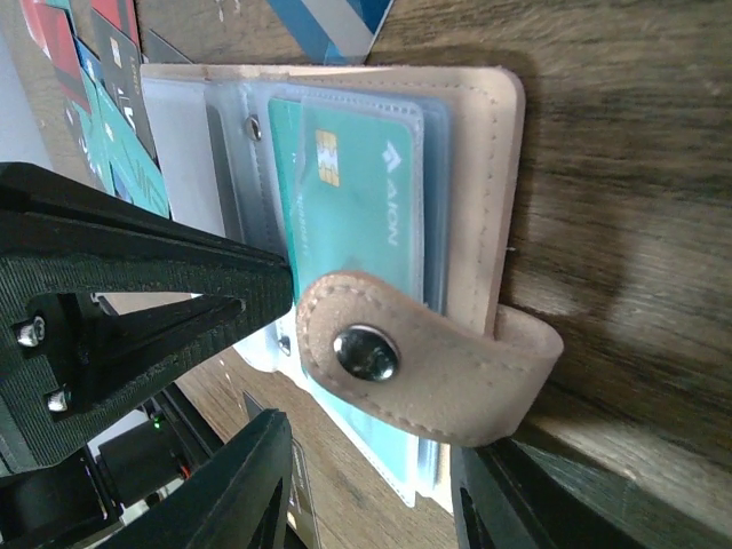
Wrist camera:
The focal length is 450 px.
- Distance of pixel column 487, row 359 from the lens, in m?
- ~0.07 metres
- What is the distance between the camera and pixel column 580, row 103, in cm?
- ~6 centimetres
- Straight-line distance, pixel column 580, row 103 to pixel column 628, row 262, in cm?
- ~2 centimetres
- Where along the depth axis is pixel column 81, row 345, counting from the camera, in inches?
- ~5 inches
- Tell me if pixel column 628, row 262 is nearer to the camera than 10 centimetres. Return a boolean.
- true
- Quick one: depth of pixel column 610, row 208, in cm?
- ~6 centimetres
